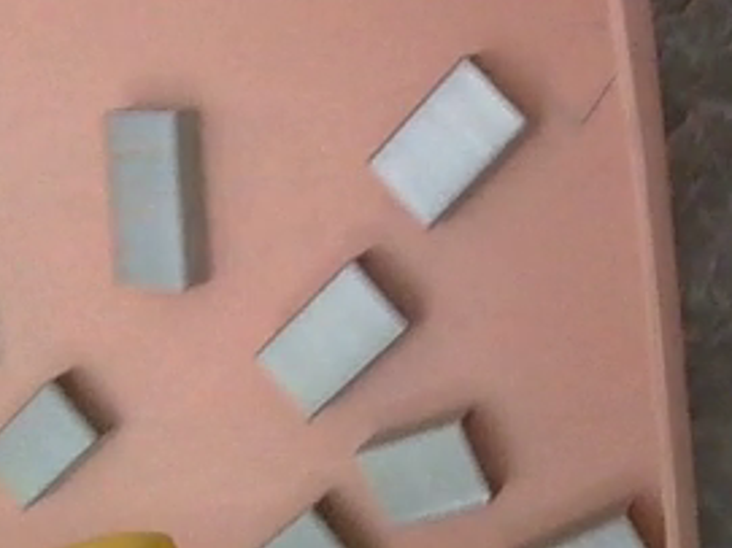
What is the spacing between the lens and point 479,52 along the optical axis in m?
0.137

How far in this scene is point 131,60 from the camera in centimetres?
16.3

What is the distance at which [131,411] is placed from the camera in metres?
0.179

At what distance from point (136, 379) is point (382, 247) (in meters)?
0.050

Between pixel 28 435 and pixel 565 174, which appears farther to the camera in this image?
pixel 28 435

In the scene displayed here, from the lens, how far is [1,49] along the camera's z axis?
0.570ft

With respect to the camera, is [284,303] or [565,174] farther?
[284,303]

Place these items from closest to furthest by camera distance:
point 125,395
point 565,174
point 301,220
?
1. point 565,174
2. point 301,220
3. point 125,395

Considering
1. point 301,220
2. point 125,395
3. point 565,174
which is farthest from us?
point 125,395

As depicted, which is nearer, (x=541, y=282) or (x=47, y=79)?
(x=541, y=282)

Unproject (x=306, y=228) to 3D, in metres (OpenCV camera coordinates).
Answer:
(-0.008, -0.007, 0.156)

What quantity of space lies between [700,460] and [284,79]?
7.8cm

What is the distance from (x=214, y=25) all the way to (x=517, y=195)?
51 millimetres

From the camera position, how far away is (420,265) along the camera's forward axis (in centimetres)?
14.8

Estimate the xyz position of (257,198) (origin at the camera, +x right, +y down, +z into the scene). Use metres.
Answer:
(-0.015, -0.011, 0.158)

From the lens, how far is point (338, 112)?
0.149 meters

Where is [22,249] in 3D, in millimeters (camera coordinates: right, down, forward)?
(-54, -4, 181)

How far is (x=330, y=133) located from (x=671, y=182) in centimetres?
4.8

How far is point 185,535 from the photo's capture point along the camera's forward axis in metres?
0.180

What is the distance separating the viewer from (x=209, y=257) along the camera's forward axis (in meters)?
0.165

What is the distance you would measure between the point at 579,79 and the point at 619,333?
34mm

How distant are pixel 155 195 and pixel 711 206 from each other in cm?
8.0

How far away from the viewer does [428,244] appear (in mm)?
147
